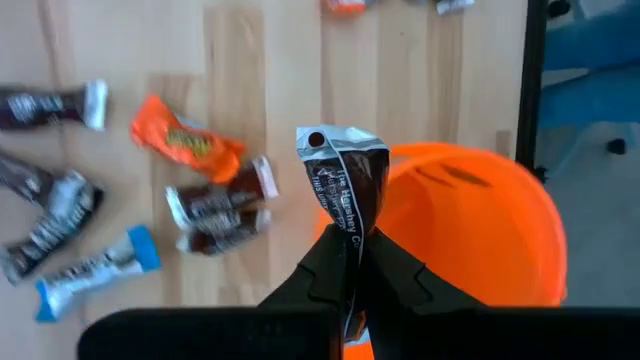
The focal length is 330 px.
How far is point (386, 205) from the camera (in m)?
0.282
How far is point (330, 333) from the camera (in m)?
0.036
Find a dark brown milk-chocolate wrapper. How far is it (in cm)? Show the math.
Location: (27, 179)
Opposite edges: (16, 192), (28, 164)
Size in the image = √((28 − 16)² + (192 − 164)²) = 30 px
Real size ≈ 2.0 cm
Distance from the camera = focal length × real size ÷ size in the image = 330 × 2.0 ÷ 30 = 22.0 cm
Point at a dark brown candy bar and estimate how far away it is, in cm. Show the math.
Location: (196, 201)
Opposite edges: (171, 210), (273, 176)
Size in the image = √((273 − 171)² + (210 − 176)²) = 108 px
Real size ≈ 8.0 cm
Distance from the camera = focal length × real size ÷ size in the image = 330 × 8.0 ÷ 108 = 24.4 cm
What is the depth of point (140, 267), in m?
0.229
